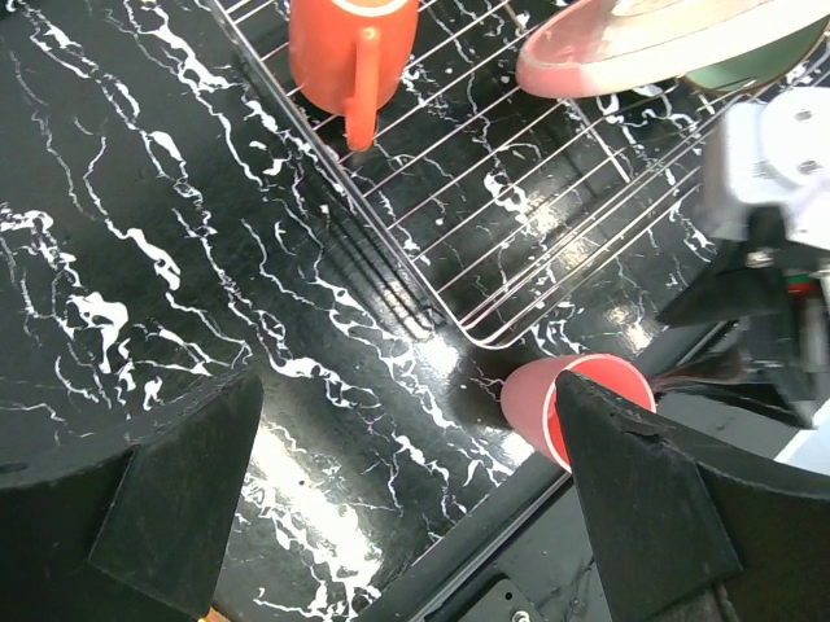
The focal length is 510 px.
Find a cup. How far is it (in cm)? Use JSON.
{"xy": [350, 46], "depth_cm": 28.4}
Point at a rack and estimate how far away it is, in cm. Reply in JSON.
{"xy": [502, 195], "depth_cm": 41.7}
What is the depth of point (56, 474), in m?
0.07
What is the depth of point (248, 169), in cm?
37.6
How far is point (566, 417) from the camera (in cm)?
14.2
